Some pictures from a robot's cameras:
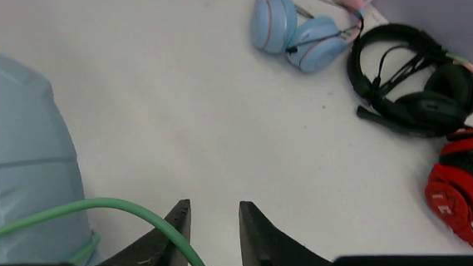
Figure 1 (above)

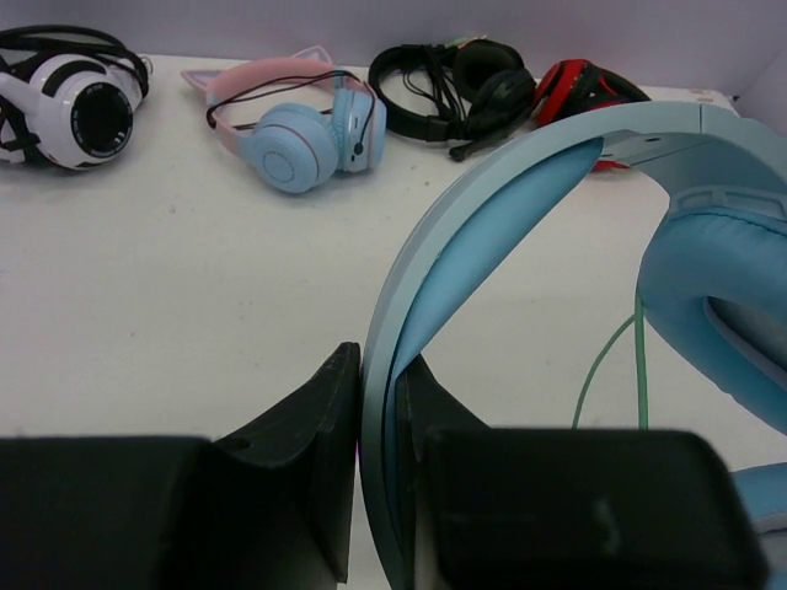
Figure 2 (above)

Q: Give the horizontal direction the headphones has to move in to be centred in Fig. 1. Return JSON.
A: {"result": "left"}
